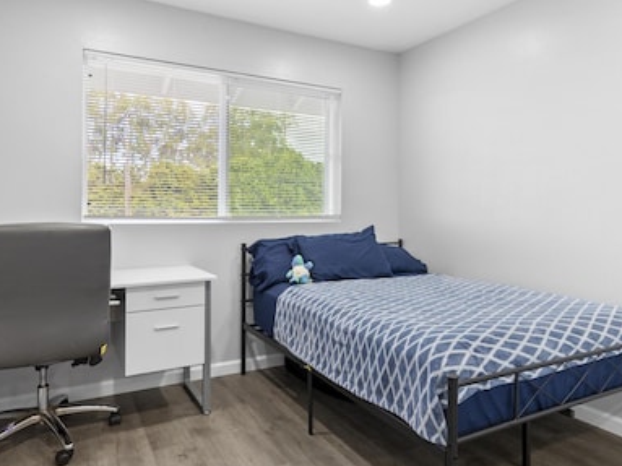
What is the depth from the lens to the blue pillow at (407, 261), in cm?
381.1
